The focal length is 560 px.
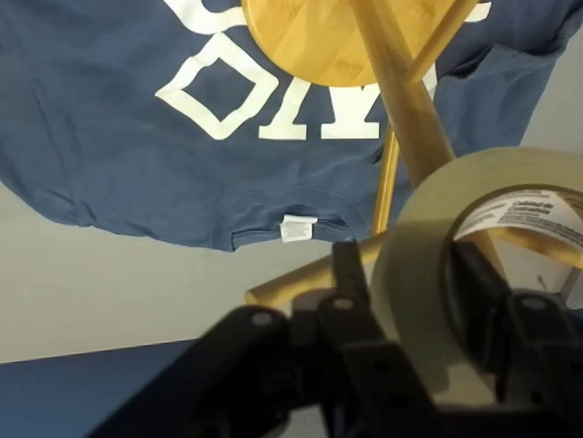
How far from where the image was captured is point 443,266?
164mm

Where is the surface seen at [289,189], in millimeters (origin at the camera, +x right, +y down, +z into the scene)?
(-1, -28, 528)

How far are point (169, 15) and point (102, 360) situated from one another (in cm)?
64.5

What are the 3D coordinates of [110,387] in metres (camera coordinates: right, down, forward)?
(-0.273, 0.254, 0.862)

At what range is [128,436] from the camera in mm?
88

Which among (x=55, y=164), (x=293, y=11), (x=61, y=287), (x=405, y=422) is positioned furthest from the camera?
(x=61, y=287)

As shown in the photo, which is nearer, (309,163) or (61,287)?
(309,163)

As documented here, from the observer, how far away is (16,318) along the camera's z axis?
65.7 centimetres

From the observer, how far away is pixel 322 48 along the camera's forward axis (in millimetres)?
396

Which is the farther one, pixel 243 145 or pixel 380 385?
pixel 243 145

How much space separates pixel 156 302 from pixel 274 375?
57.8 cm

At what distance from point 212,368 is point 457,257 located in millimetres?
85

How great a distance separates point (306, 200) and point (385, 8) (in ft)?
0.766

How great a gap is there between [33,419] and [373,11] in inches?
31.20

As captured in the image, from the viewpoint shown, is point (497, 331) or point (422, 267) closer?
point (497, 331)

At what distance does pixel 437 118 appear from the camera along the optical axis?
26.9 centimetres

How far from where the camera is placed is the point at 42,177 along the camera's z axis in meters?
0.485

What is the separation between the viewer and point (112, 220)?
53.5cm

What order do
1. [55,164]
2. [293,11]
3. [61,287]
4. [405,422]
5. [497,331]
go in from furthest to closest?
1. [61,287]
2. [55,164]
3. [293,11]
4. [497,331]
5. [405,422]

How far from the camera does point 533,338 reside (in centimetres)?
11.2

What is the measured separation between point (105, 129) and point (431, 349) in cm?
37.1

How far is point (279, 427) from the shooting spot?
12.2 centimetres

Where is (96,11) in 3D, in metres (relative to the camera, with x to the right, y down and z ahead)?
(-0.129, -0.138, 0.373)
